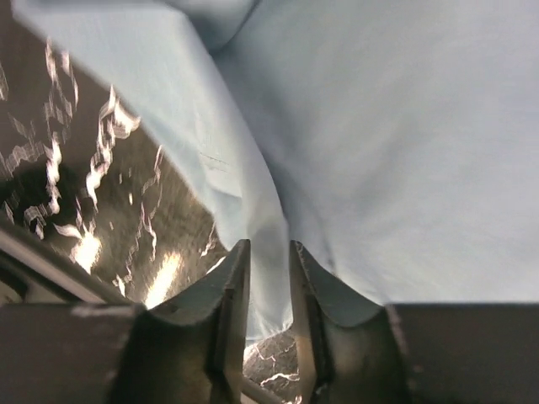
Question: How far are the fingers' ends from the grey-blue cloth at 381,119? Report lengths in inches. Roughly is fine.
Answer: Looks like 3 inches.

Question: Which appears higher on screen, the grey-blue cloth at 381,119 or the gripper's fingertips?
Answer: The grey-blue cloth at 381,119 is higher in the picture.

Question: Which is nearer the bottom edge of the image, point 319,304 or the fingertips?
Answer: Point 319,304 is nearer the bottom of the image than the fingertips.

